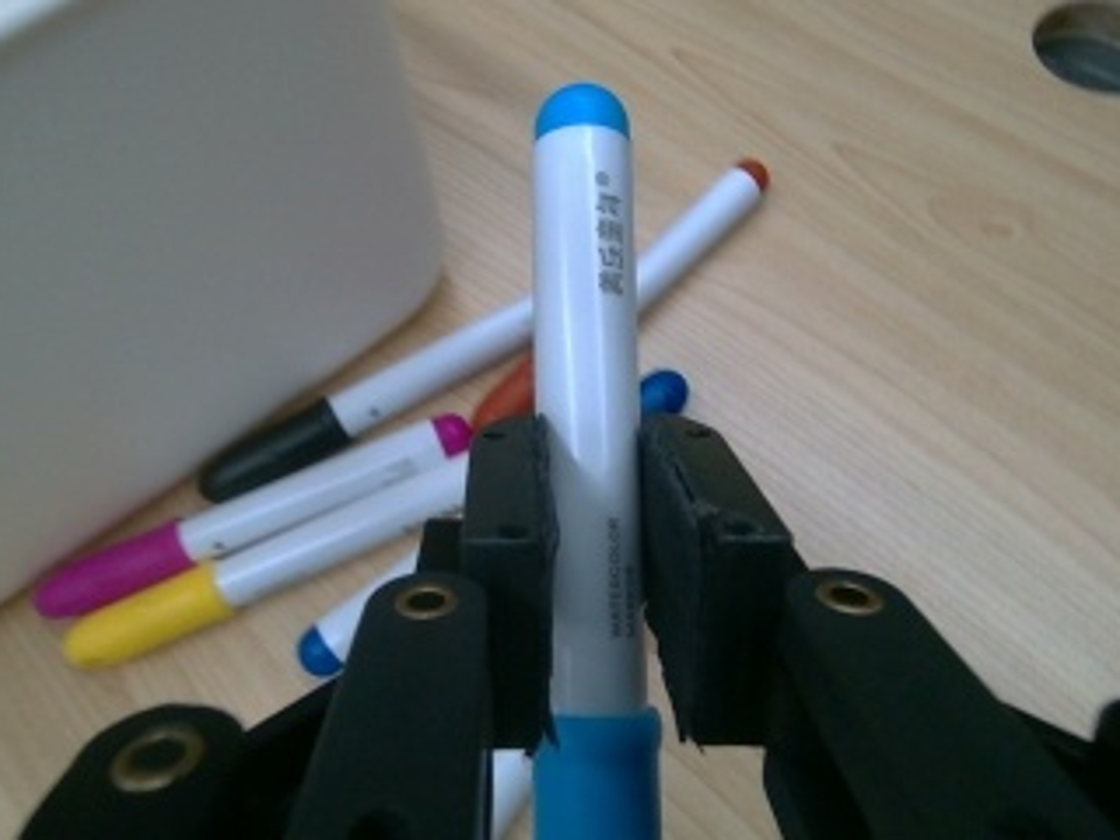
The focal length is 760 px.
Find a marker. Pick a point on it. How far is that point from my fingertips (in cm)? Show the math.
Where the fingertips would meet: pixel (583, 478), depth ~ 11.2 cm
Marker: pixel (120, 568), depth ~ 21.3 cm
Ahead = object depth - fingertip depth = 21.3 - 11.2 = 10.1 cm
Right of the fingertips ~ -12.2 cm
Down from the fingertips ~ 3.3 cm
Total distance = sqrt(ahead**2 + right**2 + down**2) = sqrt(10.1**2 + (-12.2)**2 + 3.3**2) = 16.2 cm
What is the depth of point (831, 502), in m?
0.22
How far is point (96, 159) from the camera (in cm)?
13.2
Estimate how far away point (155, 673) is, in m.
0.22
